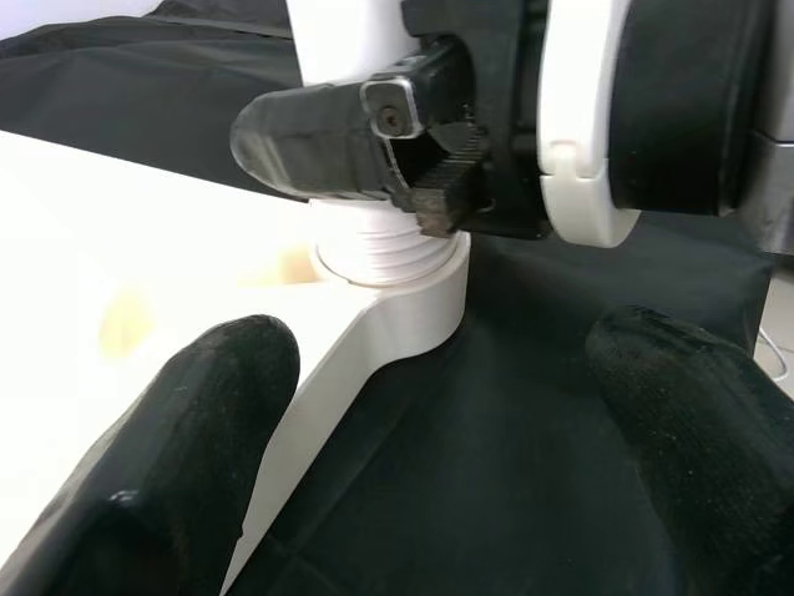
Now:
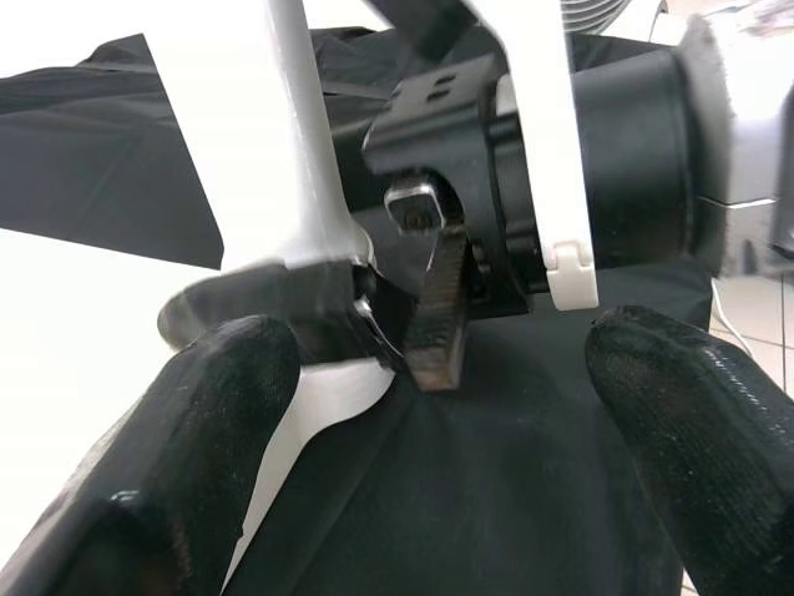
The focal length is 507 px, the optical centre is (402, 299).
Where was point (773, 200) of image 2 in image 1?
out of view
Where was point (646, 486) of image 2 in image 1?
on the gripper
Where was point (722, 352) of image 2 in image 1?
on the gripper
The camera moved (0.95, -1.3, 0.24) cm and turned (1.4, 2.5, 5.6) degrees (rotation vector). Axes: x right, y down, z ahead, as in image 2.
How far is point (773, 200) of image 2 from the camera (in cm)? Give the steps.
In image 1: out of view, so can't triangulate
Estimated depth ~ 9.0 cm
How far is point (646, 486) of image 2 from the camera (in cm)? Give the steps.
In image 1: it moves with the camera, so can't triangulate
Estimated depth ~ 8.0 cm
